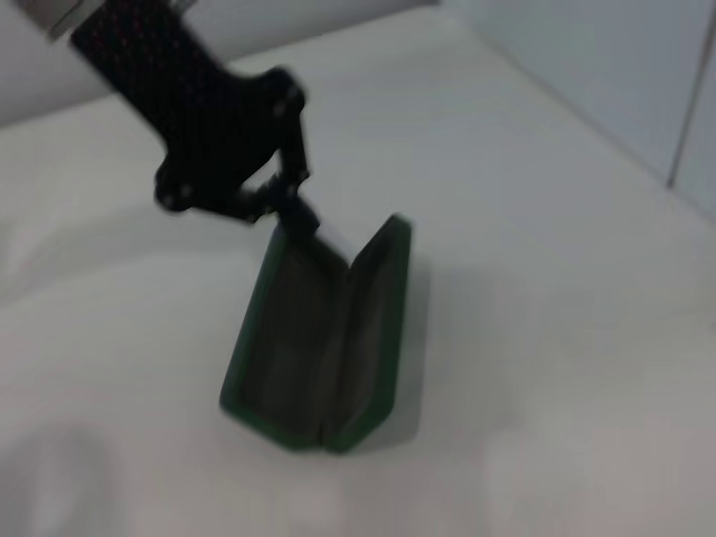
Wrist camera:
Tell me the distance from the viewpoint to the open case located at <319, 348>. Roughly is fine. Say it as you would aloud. forty-six centimetres
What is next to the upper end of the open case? The black robot gripper is next to the upper end of the case.
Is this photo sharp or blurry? Blurry.
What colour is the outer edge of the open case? The outer edge of the case is dark green.
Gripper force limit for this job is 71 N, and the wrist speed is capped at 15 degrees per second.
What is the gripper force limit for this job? The gripper force limit is 71 N.
